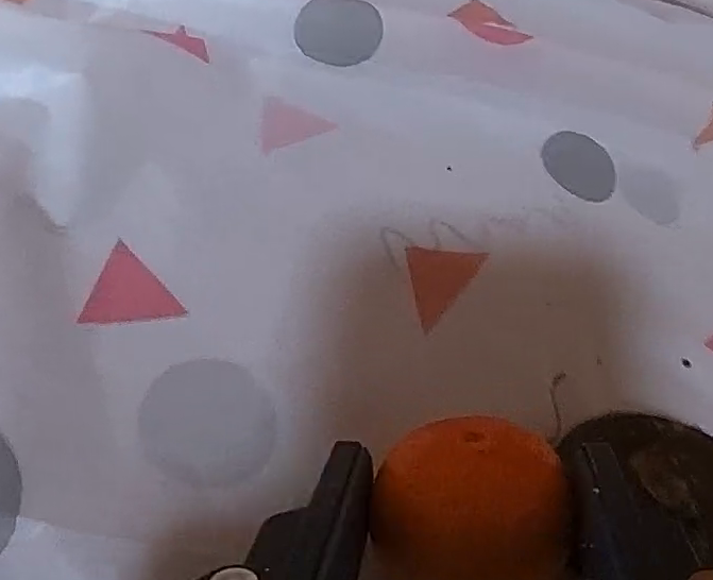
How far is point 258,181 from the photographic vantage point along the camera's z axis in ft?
0.59

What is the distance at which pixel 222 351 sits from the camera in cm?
14.6

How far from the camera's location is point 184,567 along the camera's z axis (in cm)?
11.3

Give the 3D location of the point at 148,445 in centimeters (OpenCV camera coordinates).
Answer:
(-4.3, 3.1, 12.7)

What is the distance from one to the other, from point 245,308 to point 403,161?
75mm

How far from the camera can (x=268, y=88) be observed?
20.2 cm

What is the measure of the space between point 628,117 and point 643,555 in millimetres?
197

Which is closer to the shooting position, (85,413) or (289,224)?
(85,413)

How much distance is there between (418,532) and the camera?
0.10 m

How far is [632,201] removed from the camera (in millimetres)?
217

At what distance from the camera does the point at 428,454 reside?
10.8cm

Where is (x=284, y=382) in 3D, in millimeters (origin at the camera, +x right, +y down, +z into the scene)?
(-16, 21, 145)

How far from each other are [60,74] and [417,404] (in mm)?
138

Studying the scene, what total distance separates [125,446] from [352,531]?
0.06 m

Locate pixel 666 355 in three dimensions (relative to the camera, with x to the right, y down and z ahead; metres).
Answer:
(0.091, 0.020, 0.177)

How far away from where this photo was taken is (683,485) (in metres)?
0.12

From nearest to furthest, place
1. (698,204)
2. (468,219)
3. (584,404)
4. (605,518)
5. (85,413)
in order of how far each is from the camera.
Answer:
(605,518) < (85,413) < (584,404) < (468,219) < (698,204)

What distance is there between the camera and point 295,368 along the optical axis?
0.15 m

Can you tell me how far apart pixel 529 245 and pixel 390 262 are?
0.05 m

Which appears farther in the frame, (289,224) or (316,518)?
(289,224)

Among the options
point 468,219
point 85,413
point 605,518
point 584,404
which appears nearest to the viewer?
point 605,518

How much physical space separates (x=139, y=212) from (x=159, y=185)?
11 millimetres

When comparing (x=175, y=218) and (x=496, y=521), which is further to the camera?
(x=175, y=218)
